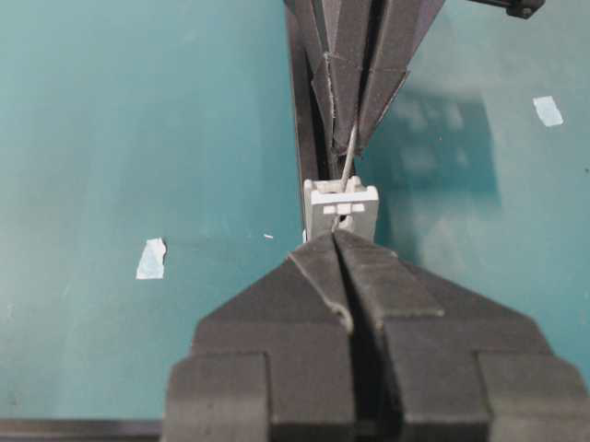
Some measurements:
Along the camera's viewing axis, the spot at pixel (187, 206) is 0.249 metres out.
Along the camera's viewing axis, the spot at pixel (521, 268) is 0.227 metres out.
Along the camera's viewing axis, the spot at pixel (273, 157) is 0.263 metres out.
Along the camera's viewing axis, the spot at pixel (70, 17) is 0.325 metres out.
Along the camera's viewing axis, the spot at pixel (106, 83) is 0.294 metres out.
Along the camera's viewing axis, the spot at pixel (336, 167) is 0.208 metres out.
